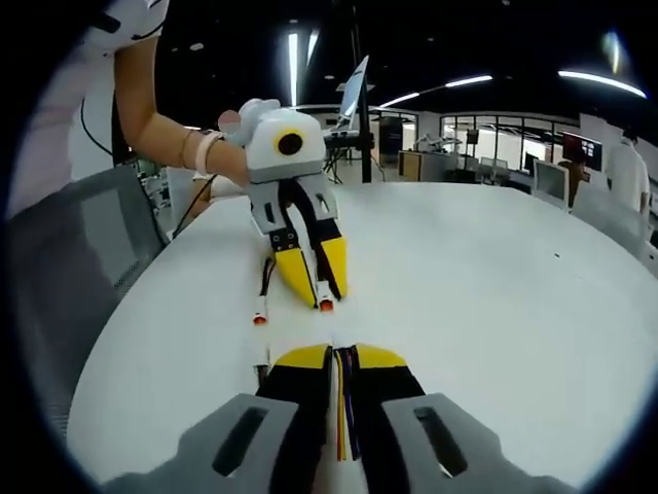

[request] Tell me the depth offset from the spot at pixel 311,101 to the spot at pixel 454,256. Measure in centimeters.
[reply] -472.1
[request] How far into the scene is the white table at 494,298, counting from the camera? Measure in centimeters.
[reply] 15.7
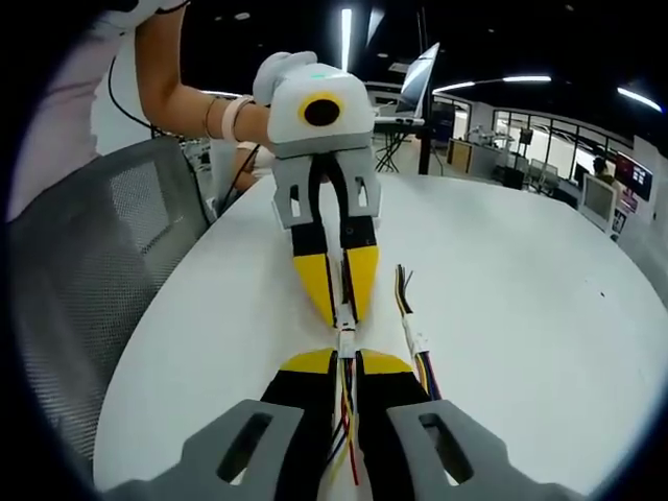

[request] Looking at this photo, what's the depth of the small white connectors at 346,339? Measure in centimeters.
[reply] 13.5
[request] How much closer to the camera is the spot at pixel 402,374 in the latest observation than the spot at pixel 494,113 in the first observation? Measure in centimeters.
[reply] 357.6
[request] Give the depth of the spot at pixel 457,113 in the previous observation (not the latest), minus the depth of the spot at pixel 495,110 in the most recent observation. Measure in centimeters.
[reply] 74.6
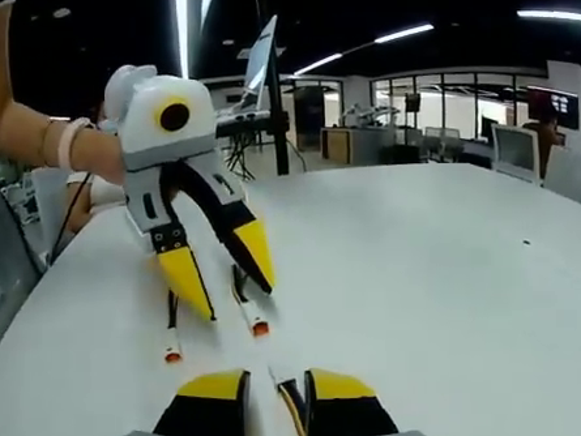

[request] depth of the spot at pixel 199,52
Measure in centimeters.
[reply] 436.7
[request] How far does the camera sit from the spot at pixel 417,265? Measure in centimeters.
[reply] 23.7
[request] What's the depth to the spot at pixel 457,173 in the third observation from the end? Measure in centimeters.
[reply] 393.8
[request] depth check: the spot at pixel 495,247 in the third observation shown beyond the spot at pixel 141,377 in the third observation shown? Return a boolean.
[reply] True
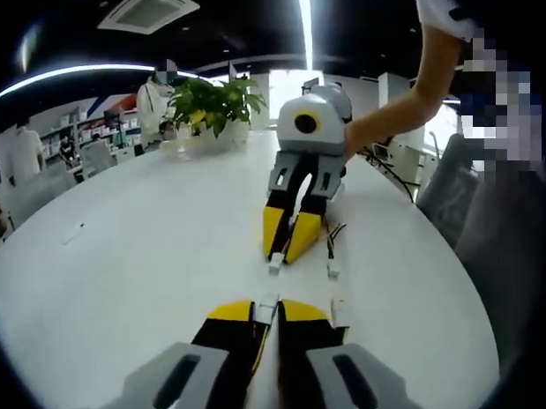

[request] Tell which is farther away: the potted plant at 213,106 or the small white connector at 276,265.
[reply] potted plant
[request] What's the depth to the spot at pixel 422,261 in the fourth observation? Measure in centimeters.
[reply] 14.8
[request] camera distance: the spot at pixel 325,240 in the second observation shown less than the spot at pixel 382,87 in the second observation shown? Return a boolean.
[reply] True
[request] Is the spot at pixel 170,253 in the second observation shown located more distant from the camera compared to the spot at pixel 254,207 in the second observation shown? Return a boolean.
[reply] False
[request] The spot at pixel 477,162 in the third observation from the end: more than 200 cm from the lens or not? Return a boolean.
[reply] True
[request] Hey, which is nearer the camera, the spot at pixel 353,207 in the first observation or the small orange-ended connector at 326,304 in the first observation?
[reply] small orange-ended connector at 326,304 in the first observation
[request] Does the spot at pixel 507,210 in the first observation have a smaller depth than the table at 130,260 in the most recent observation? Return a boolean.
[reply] False
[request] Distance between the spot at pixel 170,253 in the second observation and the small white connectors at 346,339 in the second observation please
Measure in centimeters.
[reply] 24.0
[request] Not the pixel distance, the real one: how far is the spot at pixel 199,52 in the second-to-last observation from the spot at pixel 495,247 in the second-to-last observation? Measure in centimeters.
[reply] 556.0
